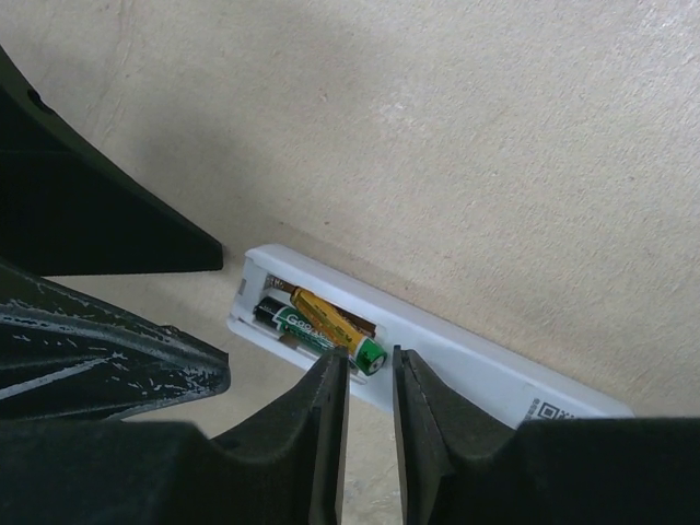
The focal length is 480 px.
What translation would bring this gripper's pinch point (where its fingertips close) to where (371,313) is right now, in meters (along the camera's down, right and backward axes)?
(-0.011, 0.001, -0.017)

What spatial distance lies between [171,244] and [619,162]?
0.530 ft

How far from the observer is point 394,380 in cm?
15.5

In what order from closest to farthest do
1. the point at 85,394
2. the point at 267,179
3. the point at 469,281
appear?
the point at 85,394
the point at 469,281
the point at 267,179

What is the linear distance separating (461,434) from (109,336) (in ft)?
0.295

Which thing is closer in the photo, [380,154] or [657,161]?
[657,161]

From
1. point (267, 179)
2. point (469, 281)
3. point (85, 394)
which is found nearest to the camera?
point (85, 394)

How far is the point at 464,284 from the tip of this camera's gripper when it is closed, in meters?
0.048

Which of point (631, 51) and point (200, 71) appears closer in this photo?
point (631, 51)

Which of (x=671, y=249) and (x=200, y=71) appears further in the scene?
(x=200, y=71)

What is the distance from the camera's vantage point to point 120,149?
8.63 inches

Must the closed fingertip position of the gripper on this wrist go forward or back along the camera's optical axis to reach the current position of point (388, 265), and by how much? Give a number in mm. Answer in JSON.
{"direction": "forward", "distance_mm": 34}

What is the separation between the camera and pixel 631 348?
0.509ft

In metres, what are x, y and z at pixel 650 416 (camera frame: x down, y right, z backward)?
(0.053, 0.103, -0.156)

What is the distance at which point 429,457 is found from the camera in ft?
0.238

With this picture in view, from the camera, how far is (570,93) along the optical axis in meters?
0.151

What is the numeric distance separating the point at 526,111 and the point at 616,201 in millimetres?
42

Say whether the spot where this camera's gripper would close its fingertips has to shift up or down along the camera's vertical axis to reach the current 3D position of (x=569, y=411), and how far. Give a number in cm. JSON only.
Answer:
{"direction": "down", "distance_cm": 1.9}

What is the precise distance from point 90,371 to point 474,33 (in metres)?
0.156

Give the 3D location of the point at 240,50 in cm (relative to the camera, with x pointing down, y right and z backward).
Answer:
(-8.4, -4.3, -19.2)

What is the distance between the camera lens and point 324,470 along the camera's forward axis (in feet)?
0.298

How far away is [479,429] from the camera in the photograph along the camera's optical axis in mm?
81

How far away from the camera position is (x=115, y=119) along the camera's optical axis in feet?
0.715

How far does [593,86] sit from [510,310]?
0.079 m

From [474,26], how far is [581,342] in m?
0.115

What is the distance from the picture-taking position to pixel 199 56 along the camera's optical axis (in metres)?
0.198

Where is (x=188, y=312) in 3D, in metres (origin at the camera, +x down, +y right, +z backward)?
(0.023, -0.073, -0.219)
